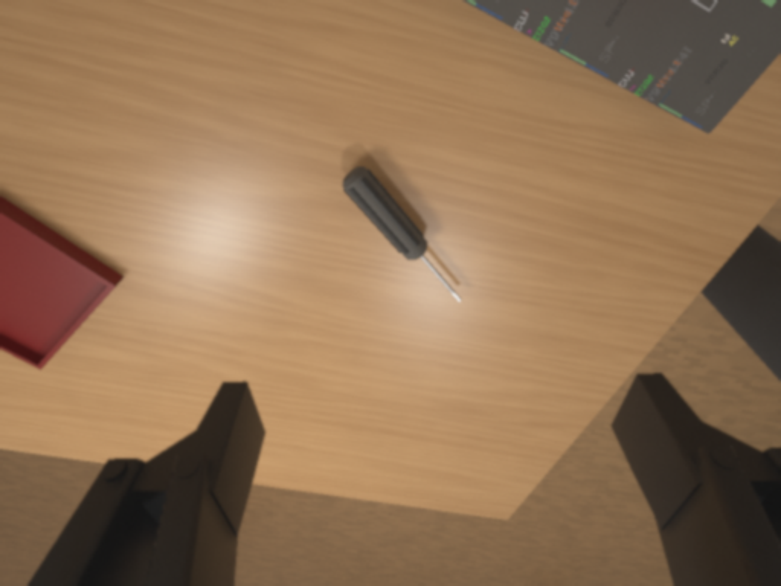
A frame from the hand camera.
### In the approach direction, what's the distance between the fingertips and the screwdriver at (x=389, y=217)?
Still 18.5 centimeters.

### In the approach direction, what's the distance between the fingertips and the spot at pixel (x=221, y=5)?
Still 21.0 centimeters.

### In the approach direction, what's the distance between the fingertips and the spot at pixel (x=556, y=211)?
Still 20.1 centimeters.

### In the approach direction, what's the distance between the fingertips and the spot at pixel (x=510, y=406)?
Still 19.7 centimeters.

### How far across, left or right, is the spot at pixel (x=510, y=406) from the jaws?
10.8 centimeters right or so.

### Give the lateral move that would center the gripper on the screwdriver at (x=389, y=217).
Best guess: 1.3 centimeters left.

